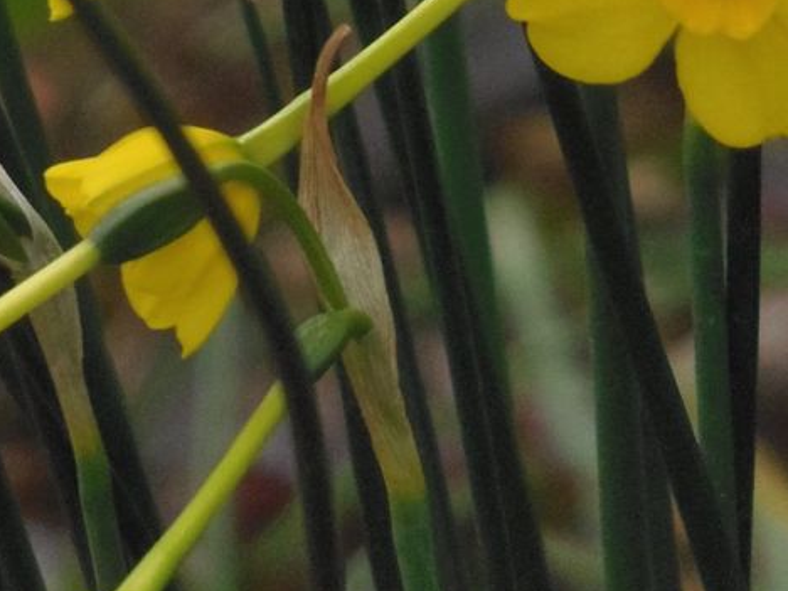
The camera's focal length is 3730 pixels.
Based on the photo, the length of the brown dried leaf at (x=359, y=288) is estimated at 0.033 m.
Looking through the camera, the green stem at (x=389, y=46) is about 0.251 m away.
The segment joining the brown dried leaf at (x=359, y=288) and the green stem at (x=389, y=46) has a length of 0.025 m.
